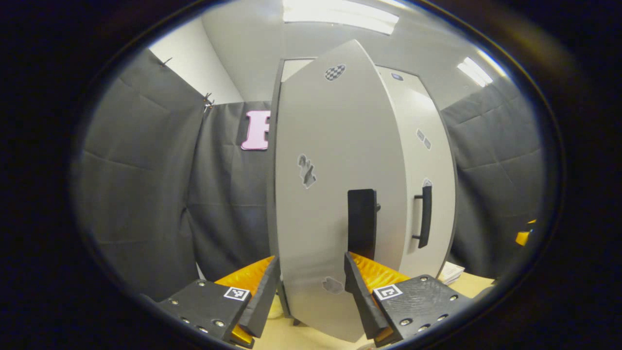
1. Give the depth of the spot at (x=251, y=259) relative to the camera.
Approx. 730mm.
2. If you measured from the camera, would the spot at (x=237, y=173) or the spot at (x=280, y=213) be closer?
The spot at (x=280, y=213).
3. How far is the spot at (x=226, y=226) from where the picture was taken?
Approx. 740mm.
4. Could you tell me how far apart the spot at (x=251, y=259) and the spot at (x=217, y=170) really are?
Approx. 627mm.
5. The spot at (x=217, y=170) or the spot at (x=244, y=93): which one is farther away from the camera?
The spot at (x=244, y=93).
